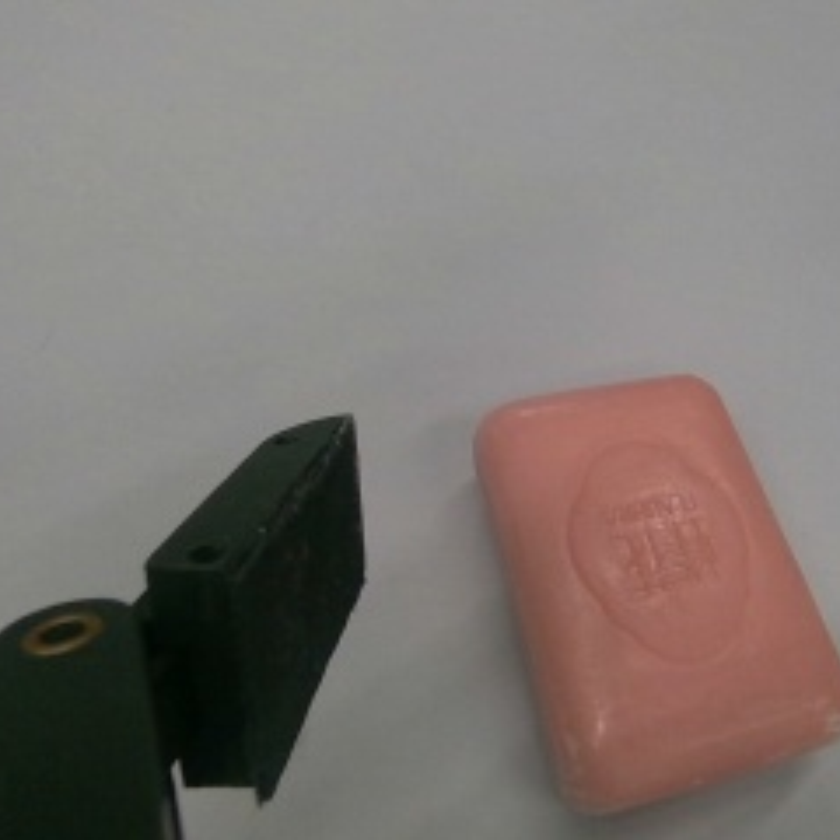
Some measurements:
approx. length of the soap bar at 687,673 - 7.3 cm
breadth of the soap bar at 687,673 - 5.2 cm
